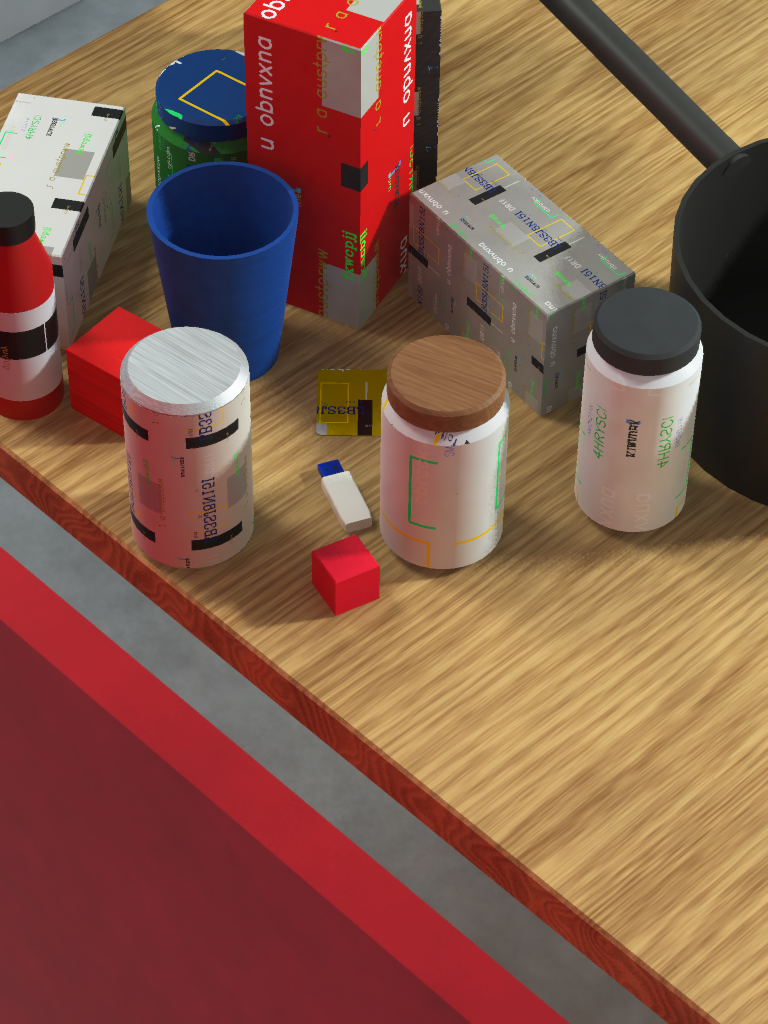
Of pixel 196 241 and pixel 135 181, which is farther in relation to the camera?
pixel 135 181

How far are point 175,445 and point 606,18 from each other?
1.287 ft

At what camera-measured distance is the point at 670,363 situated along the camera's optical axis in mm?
1457

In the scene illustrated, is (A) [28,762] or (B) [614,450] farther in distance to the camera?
(B) [614,450]

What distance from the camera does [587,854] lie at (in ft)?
4.582

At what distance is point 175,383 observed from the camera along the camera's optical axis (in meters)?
1.449

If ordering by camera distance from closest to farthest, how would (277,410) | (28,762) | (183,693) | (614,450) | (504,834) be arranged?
(28,762)
(504,834)
(614,450)
(277,410)
(183,693)

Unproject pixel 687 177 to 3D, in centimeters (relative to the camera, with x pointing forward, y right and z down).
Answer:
(175.9, 18.7, -20.6)

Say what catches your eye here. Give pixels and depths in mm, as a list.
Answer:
- cup (226, 226): 1622 mm
- box (337, 141): 1567 mm

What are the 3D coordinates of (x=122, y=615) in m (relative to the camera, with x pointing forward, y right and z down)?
(2.575, -0.236, 0.093)

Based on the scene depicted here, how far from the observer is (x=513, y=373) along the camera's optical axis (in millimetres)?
1614

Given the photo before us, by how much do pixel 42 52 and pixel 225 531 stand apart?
1749 millimetres

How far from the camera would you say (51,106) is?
1685 mm

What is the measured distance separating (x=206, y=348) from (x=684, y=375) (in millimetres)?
246

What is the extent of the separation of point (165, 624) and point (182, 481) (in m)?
1.105

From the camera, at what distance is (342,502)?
1.550 meters

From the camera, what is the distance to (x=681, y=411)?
148.5cm

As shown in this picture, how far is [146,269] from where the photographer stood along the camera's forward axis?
5.557ft
